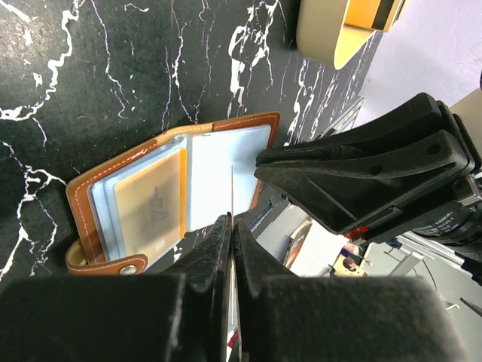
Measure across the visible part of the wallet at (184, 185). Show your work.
Actual size ~ 15.6 cm
Endpoints: (75, 241), (273, 141)
Apparent size = sqrt((273 - 75)**2 + (241 - 141)**2) = 222 px
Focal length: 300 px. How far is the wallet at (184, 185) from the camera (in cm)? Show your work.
Distance from the camera = focal length * actual size / apparent size = 300 * 15.6 / 222 = 21.1 cm
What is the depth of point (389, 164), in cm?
17.8
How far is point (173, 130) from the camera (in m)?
0.185
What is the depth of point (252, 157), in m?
0.234
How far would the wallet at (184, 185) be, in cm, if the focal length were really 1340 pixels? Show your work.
Distance from the camera = focal length * actual size / apparent size = 1340 * 15.6 / 222 = 94.2 cm
